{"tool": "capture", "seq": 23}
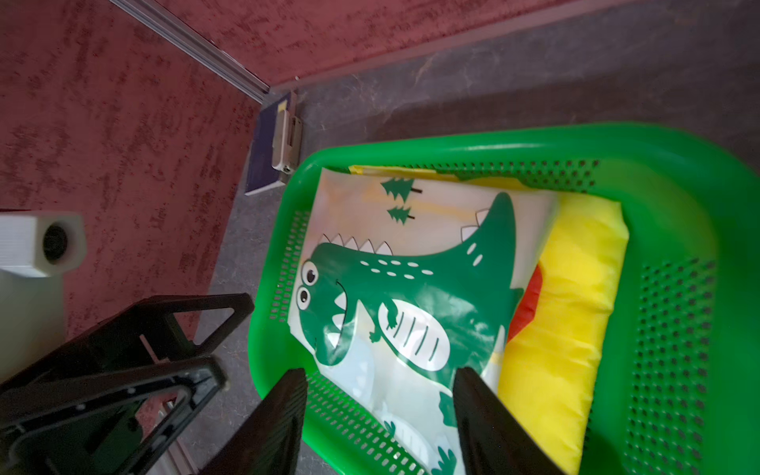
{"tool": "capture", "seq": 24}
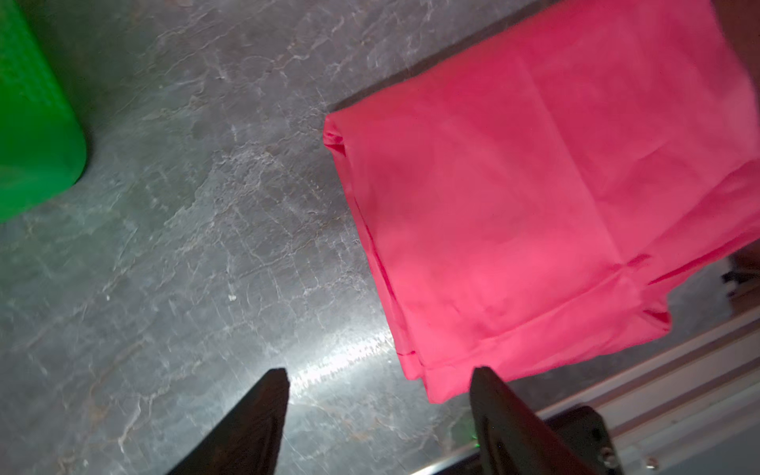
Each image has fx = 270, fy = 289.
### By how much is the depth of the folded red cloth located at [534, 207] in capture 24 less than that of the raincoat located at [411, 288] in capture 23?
2.1 inches

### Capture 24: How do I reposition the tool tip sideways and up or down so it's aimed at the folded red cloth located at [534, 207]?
4.1 inches right and 1.0 inches up

